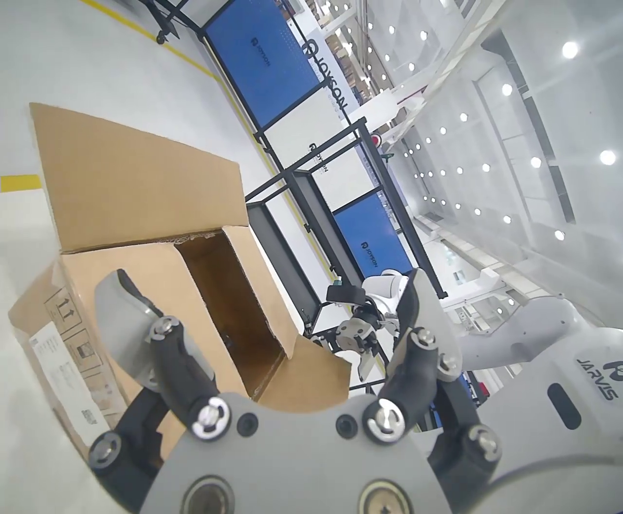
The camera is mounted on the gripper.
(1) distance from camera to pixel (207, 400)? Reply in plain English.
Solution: Depth: 0.06 meters.
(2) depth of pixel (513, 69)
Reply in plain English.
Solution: 3.42 meters or so.
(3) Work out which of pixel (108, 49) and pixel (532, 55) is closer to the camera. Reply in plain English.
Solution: Closer: pixel (108, 49)
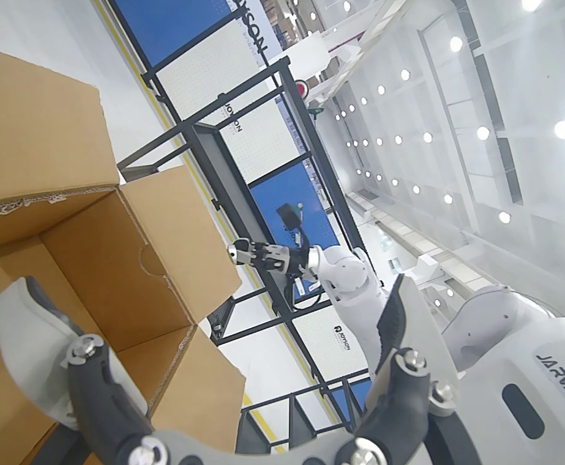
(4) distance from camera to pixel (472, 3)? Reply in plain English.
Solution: Depth: 4.23 meters.
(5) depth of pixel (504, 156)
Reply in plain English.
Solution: 4.84 meters or so.
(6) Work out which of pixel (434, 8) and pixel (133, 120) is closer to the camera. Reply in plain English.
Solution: Closer: pixel (133, 120)
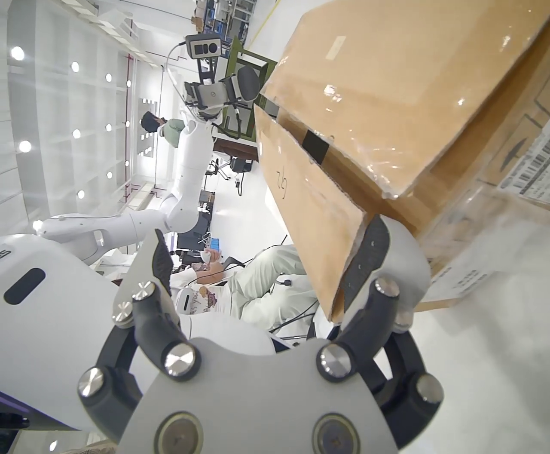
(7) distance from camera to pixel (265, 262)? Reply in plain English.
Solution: Depth: 1.02 meters.
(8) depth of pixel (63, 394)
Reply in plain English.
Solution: 0.24 meters or so.
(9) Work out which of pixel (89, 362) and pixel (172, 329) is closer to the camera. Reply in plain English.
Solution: Closer: pixel (172, 329)
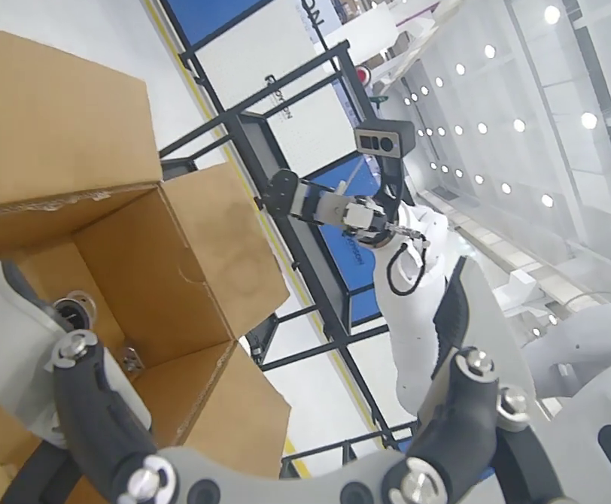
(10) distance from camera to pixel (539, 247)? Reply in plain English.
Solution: Depth: 6.16 meters.
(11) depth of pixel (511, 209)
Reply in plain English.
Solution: 6.46 meters or so.
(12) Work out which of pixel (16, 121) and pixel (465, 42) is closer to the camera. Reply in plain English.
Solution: Closer: pixel (16, 121)
